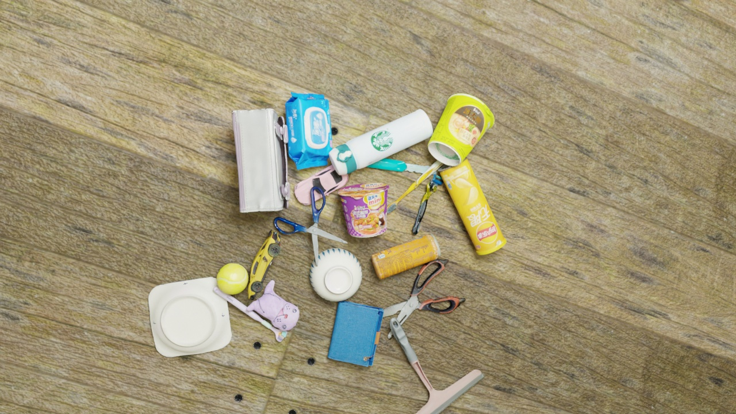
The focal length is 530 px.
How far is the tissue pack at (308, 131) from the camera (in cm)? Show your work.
Opposite edges: (305, 93), (311, 167)
Physical span across the view ≈ 15.4 cm
Apparent span = √((311 − 305)² + (167 − 93)²) = 74 px
Distance from the camera = focal length × physical span / apparent span = 530 × 15.4 / 74 = 110.3 cm
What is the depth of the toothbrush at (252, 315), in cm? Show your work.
Opposite edges: (213, 290), (285, 337)
Physical span across the view ≈ 18.5 cm
Apparent span = √((285 − 213)² + (337 − 290)²) = 86 px
Distance from the camera = focal length × physical span / apparent span = 530 × 18.5 / 86 = 114.0 cm
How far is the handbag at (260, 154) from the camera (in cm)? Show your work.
Opposite edges: (258, 109), (264, 211)
Physical span across the view ≈ 20.7 cm
Apparent span = √((264 − 258)² + (211 − 109)²) = 102 px
Distance from the camera = focal length × physical span / apparent span = 530 × 20.7 / 102 = 107.6 cm
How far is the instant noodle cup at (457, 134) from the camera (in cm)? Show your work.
Opposite edges: (480, 100), (434, 157)
Physical span across the view ≈ 15.6 cm
Apparent span = √((480 − 434)² + (157 − 100)²) = 73 px
Distance from the camera = focal length × physical span / apparent span = 530 × 15.6 / 73 = 113.3 cm
